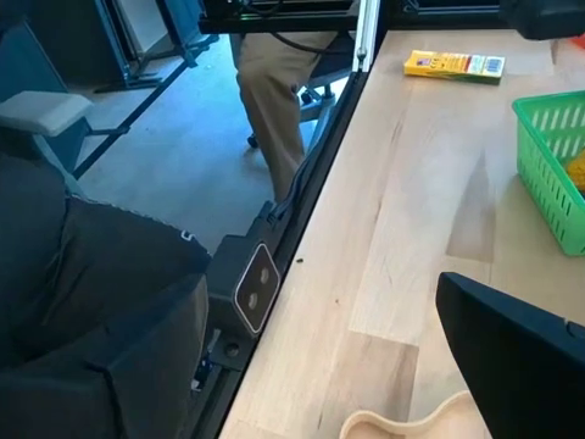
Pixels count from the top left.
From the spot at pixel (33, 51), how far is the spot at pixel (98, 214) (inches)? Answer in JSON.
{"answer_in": 64.5}
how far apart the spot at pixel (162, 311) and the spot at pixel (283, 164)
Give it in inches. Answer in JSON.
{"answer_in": 44.4}
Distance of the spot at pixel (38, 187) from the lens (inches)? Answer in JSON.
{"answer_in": 23.1}
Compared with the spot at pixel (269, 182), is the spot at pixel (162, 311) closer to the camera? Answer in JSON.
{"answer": true}
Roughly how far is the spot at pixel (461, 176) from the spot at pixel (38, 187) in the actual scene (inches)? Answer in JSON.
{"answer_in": 23.0}
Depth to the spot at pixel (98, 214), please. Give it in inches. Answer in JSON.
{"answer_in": 24.9}
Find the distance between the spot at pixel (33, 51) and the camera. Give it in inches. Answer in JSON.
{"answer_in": 70.6}
